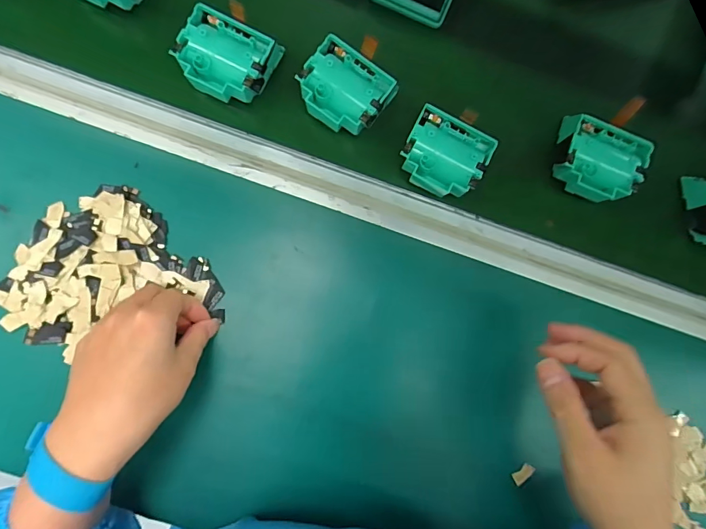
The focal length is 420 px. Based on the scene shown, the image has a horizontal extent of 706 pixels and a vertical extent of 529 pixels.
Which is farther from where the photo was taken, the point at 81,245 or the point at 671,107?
the point at 671,107

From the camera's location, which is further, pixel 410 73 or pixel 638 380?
pixel 410 73

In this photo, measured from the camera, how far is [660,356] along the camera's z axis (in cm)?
54.8

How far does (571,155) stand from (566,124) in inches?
2.02

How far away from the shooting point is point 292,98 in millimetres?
406

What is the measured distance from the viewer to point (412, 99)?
0.41 m

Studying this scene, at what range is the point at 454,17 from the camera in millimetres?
419

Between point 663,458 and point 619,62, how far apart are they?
1.212 feet

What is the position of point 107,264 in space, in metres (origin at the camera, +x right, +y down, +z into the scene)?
(-0.207, 0.000, 0.358)

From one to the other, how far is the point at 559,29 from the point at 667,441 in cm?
38.5

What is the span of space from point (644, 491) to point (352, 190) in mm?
305

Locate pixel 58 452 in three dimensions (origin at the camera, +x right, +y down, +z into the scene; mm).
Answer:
(-180, 115, 259)

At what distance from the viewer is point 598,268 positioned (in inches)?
15.76

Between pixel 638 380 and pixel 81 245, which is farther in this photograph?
pixel 81 245

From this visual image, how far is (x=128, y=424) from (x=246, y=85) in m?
0.28

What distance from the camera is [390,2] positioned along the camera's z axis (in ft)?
1.36

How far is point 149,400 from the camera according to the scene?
279mm

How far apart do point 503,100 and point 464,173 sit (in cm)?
12.0

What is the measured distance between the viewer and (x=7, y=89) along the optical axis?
383 millimetres

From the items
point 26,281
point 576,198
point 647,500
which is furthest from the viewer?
point 576,198

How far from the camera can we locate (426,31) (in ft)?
1.40

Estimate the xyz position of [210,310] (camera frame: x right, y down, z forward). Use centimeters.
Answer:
(-12.6, 4.1, 37.5)

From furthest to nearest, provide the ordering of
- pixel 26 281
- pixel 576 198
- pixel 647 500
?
pixel 576 198
pixel 26 281
pixel 647 500
